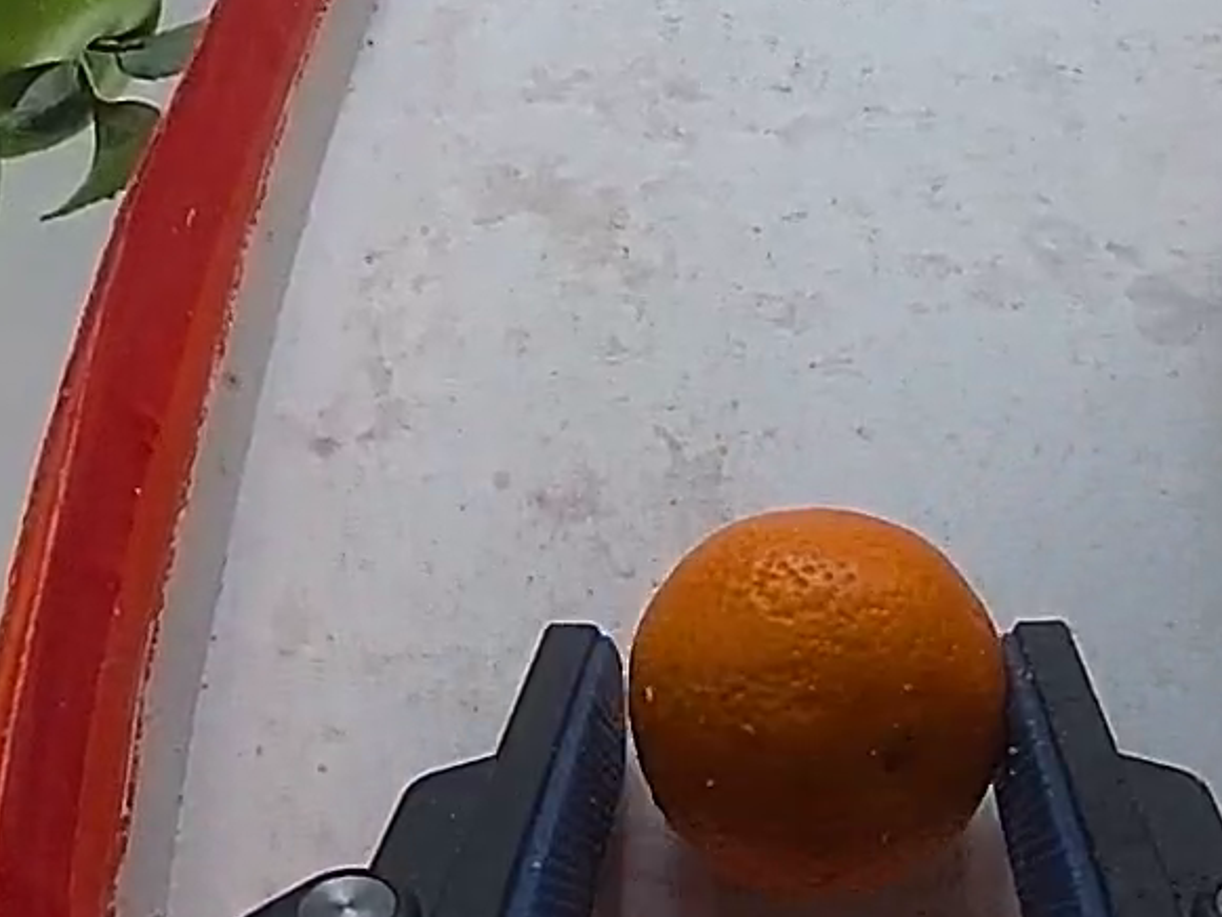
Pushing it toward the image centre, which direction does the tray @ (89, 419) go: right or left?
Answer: right
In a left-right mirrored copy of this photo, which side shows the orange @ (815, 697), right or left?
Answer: left
